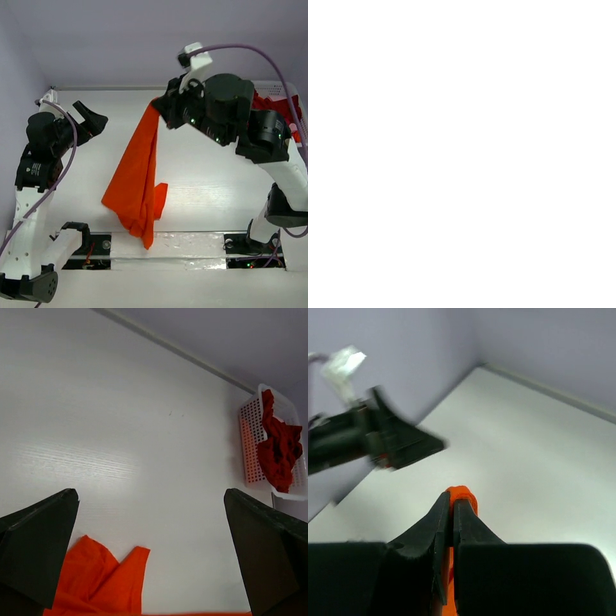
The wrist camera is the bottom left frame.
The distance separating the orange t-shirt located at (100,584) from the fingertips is 34.7 cm.
